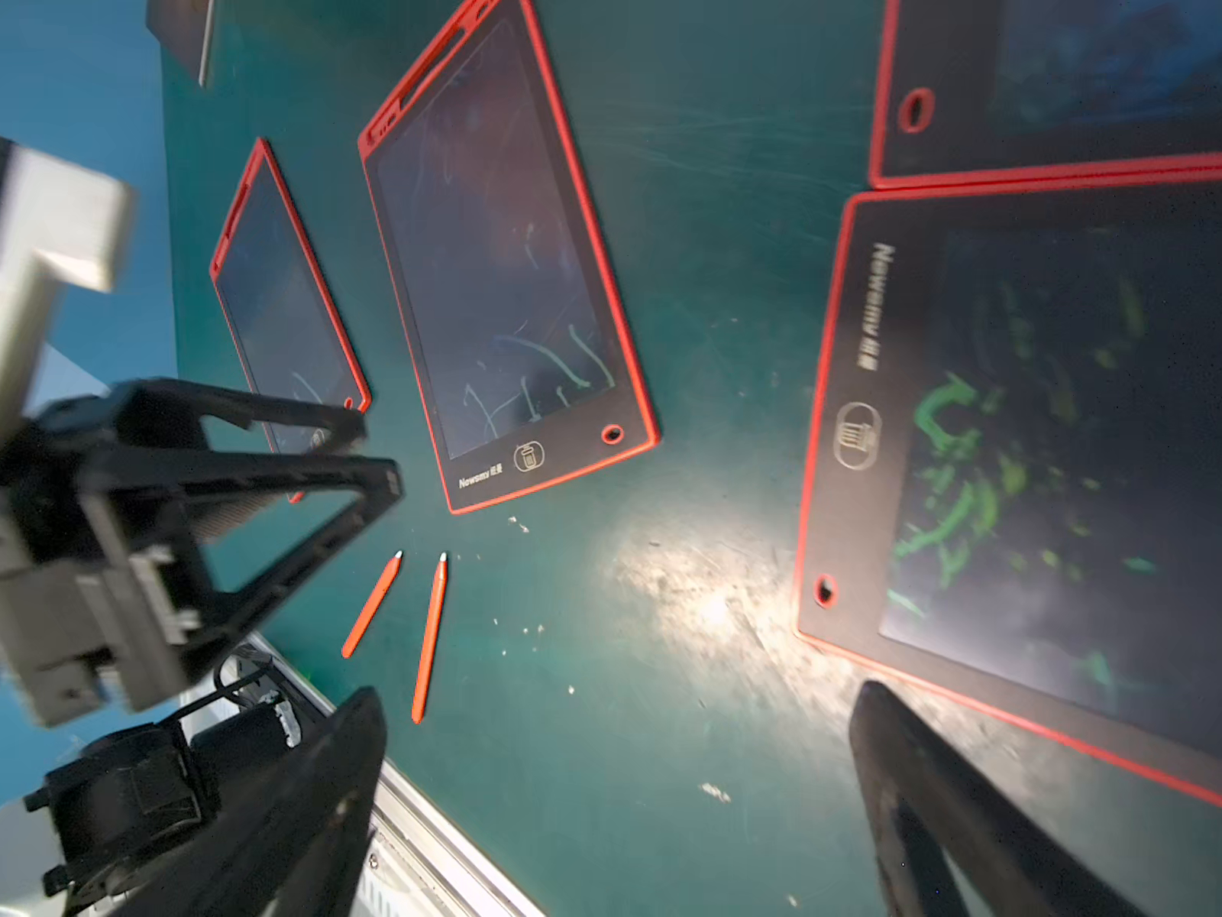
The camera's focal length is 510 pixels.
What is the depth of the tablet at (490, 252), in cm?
25.3
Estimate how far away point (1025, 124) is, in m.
0.141
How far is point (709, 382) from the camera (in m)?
0.201
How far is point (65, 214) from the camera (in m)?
0.132
